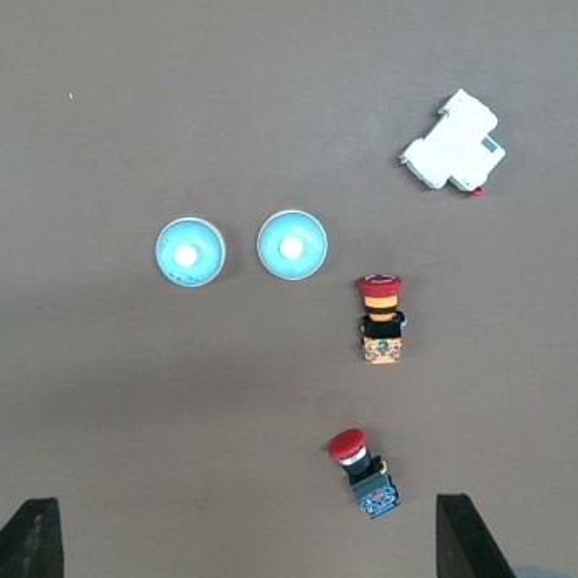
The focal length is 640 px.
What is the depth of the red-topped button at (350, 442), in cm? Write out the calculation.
Real span ≈ 3.7 cm
Opposite edges: (330, 456), (363, 434)
Span in the image = √((363 − 330)² + (456 − 434)²) = 40 px
Distance from the camera = focal length × real span / span in the image = 640 × 3.7 / 40 = 59.2 cm
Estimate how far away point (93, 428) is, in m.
0.63
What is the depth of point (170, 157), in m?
0.59
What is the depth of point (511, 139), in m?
0.57
